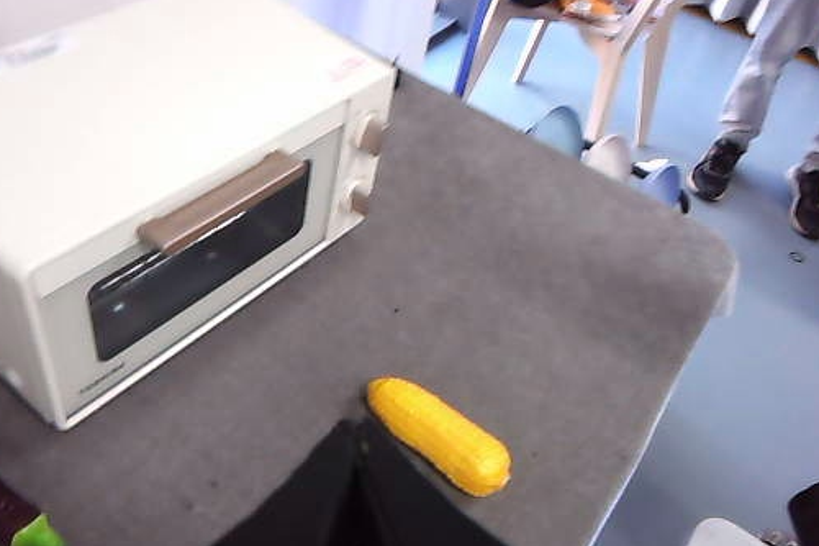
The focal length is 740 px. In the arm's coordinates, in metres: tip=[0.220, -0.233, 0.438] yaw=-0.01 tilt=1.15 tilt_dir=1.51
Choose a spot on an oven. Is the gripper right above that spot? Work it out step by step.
Oven: at (66, 143)
Where the gripper would land: below the image
Error right in the image: about -0.170 m
Error up in the image: about 0.355 m
Image right, in the arm's axes = (cos(yaw), sin(yaw)) = (cos(-0.01), sin(-0.01)) = (1.000, -0.010)
Image up, in the arm's axes = (-sin(yaw), cos(yaw)) = (0.010, 1.000)
Move = error right * image right + error up * image up = -0.170 * (1.000, -0.010) + 0.355 * (0.010, 1.000) = (-0.166, 0.357) m
Goal = tip + move = (0.220, -0.233) + (-0.166, 0.357) = (0.054, 0.124) m
Length of the move = sqrt((-0.166)^2 + 0.357^2) = 0.394 m
Lined up (within 0.02 m)? 0.394 >= 0.02, so no
